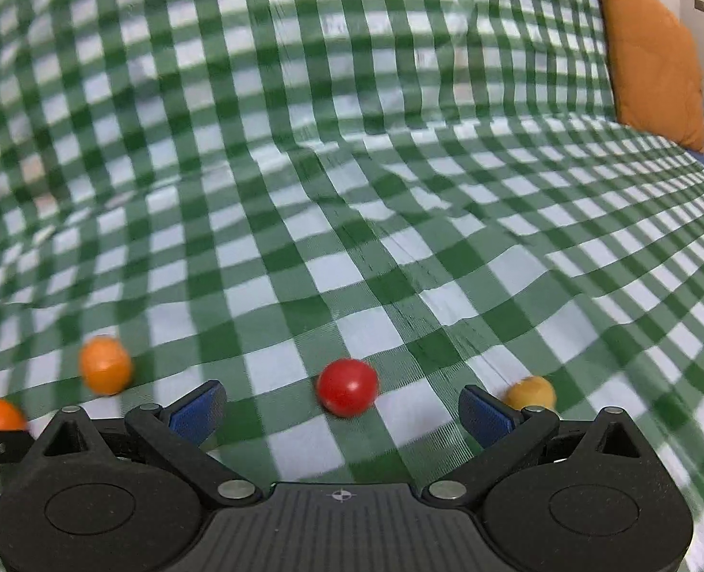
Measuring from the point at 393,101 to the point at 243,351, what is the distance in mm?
382

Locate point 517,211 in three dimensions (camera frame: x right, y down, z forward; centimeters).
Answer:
(15.5, -7.1, 30.6)

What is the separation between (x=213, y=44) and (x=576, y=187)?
0.452m

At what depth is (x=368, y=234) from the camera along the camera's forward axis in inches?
10.76

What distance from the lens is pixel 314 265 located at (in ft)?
0.829

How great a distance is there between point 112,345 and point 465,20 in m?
0.567

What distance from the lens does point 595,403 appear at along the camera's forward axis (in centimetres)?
16.2

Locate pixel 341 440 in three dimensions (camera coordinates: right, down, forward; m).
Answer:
(-0.005, 0.075, 0.163)

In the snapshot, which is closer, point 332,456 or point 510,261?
point 332,456

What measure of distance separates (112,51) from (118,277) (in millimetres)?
284

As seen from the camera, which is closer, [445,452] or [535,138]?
[445,452]

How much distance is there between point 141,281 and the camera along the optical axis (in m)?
0.252

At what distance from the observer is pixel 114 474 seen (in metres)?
0.050

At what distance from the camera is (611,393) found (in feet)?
0.534

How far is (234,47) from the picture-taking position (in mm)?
338

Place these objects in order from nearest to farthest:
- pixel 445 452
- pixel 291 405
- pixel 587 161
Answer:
pixel 445 452
pixel 291 405
pixel 587 161

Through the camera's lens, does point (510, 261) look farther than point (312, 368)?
Yes

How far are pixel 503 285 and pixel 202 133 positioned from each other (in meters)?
0.369

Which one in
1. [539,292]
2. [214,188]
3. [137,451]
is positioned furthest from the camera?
[214,188]

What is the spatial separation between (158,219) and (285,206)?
130 mm

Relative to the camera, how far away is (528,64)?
0.456m

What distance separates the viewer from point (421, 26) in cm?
38.7

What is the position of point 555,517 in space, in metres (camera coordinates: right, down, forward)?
(0.034, 0.037, 0.043)
